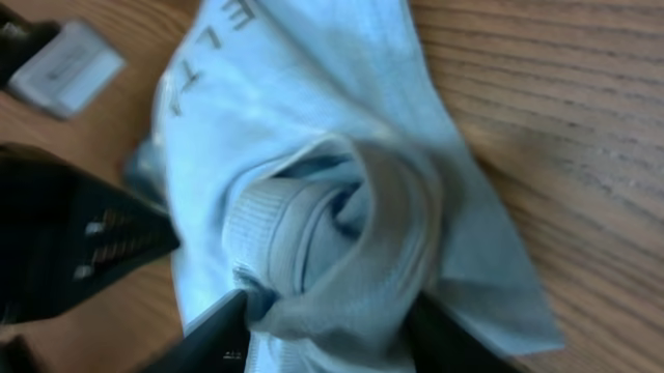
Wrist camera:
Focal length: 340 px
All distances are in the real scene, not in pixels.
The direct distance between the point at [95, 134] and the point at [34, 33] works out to 17.4 centimeters.
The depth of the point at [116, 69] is 15.9 centimeters.
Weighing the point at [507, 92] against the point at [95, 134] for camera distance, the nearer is the point at [507, 92].
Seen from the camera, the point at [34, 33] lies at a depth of 13.4 centimeters.
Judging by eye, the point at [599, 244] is 12.1 centimeters from the camera.
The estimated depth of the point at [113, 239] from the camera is 16.4 centimeters.
